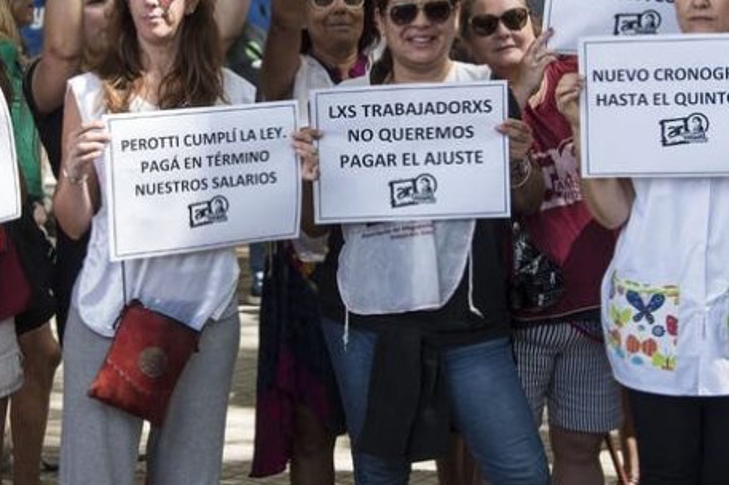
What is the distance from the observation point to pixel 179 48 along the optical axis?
4659 millimetres

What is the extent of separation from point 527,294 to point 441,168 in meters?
0.53

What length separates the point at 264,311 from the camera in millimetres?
5274

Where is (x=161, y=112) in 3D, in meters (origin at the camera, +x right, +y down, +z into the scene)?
(-0.50, -0.32, 4.48)

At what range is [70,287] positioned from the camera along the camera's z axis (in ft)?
16.2

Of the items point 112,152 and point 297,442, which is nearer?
point 112,152

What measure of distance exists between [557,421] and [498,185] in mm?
797

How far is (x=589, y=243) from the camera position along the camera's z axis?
5081mm

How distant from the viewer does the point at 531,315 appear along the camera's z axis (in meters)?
5.06

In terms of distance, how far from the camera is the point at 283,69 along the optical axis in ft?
16.8

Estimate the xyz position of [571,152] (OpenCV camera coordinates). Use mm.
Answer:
(571, -249, 5082)

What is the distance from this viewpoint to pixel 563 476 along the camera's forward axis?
521 cm

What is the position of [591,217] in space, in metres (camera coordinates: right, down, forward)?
(0.62, -0.07, 5.10)

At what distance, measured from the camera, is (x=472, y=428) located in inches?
189

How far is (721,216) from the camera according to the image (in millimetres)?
4545

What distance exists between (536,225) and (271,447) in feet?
3.22

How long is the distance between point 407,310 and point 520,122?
572 millimetres

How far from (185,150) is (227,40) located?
1.60 ft

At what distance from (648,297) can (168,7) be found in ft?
4.56
